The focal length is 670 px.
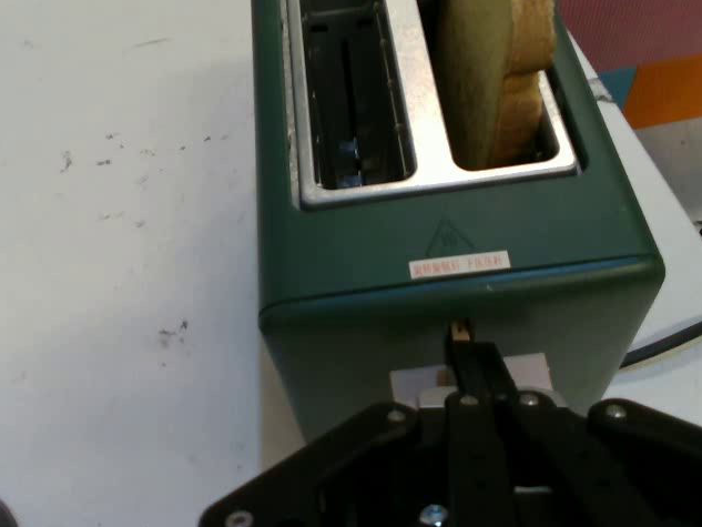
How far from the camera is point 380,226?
0.715ft

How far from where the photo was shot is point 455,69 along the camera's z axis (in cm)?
29.5

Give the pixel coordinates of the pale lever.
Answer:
(433, 398)

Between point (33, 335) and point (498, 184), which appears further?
point (33, 335)

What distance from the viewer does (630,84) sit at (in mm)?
1074

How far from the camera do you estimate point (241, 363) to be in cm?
38.3

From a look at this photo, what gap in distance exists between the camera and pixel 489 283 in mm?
203

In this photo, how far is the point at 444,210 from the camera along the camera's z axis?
0.219 meters

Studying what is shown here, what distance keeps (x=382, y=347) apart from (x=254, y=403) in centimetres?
16.8

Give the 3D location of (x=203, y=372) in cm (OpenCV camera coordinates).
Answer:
(-8.4, 6.2, 38.2)

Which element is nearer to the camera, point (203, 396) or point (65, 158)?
point (203, 396)

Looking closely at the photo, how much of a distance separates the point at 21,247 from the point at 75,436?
0.147m

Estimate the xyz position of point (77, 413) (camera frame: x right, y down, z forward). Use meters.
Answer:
(-0.152, 0.083, 0.376)

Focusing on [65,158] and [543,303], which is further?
[65,158]

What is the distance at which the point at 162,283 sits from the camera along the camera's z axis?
419 millimetres

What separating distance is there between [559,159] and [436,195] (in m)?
0.043

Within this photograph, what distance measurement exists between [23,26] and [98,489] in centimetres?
42.4

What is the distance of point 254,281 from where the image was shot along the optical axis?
0.413 metres
